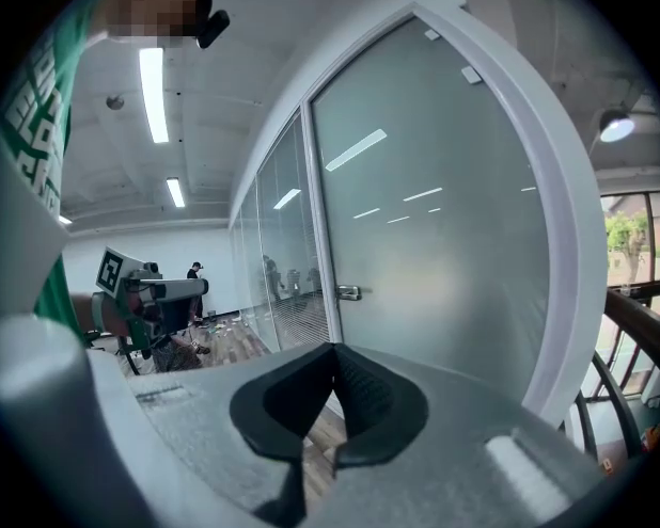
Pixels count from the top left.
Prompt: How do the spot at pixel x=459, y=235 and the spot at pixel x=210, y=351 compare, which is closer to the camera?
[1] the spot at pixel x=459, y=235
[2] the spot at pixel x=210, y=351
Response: [1]

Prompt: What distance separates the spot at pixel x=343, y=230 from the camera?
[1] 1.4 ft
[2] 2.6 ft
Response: [2]

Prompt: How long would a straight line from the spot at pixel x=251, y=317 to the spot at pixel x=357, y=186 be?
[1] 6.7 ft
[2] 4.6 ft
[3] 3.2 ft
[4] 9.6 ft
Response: [4]

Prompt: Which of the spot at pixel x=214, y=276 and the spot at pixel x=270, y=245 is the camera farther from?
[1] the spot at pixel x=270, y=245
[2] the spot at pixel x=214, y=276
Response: [2]

